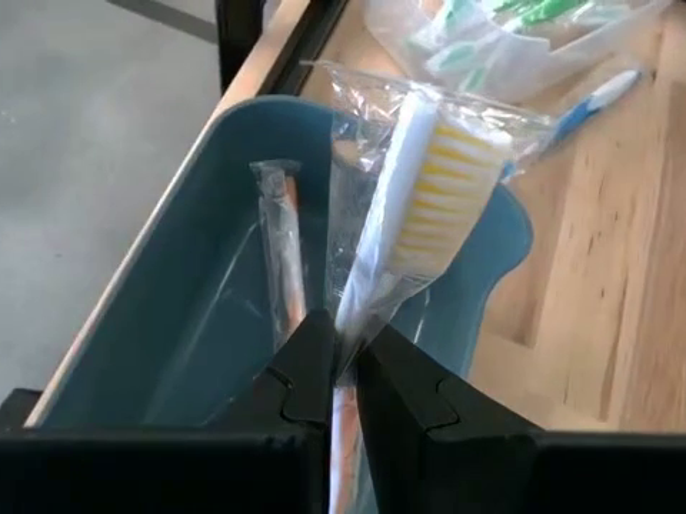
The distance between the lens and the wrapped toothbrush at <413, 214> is 8.5 centimeters.
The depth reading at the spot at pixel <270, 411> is 6.1 centimeters.
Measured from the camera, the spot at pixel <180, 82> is 129.7 centimeters away.
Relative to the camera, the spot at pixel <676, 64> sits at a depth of 37.1 centimeters.
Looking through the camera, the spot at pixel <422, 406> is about 6.5 centimeters away.
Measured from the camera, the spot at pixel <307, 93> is 30.2 centimeters away.
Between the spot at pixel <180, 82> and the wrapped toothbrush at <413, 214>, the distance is 139.5 centimeters.
